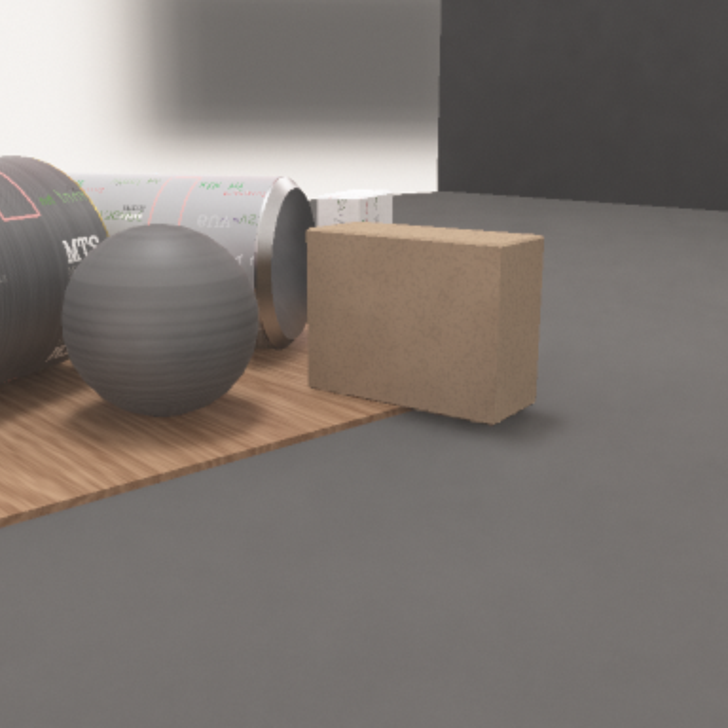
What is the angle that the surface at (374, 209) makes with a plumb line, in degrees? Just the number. 0
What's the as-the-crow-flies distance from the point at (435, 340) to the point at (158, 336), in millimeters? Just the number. 81
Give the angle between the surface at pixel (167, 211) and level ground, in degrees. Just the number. 49
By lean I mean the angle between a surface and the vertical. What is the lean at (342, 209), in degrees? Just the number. 1
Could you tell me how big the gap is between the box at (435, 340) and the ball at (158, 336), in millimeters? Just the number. 21
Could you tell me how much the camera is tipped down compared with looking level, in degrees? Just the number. 14
